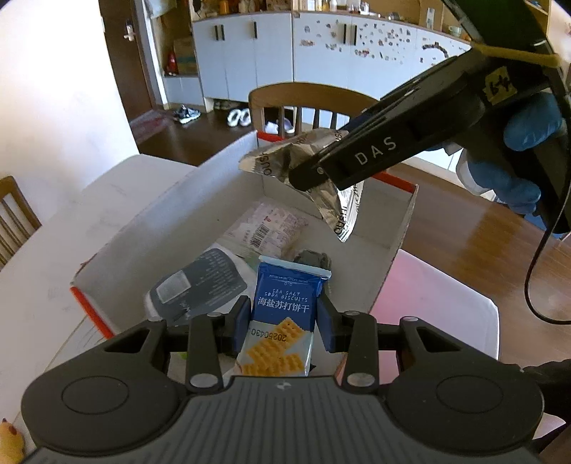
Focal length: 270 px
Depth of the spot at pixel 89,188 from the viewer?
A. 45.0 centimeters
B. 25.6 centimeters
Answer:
A. 45.0 centimeters
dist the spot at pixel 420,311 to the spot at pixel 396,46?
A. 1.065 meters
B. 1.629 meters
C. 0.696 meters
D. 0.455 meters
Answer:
B. 1.629 meters
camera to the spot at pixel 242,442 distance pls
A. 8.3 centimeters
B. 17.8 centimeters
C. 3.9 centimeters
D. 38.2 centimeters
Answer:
C. 3.9 centimeters
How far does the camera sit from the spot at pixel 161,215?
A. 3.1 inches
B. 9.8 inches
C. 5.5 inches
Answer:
B. 9.8 inches
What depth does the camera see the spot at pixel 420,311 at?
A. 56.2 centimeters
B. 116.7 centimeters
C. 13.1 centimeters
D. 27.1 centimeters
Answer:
D. 27.1 centimeters
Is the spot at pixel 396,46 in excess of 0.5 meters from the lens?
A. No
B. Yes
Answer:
B. Yes
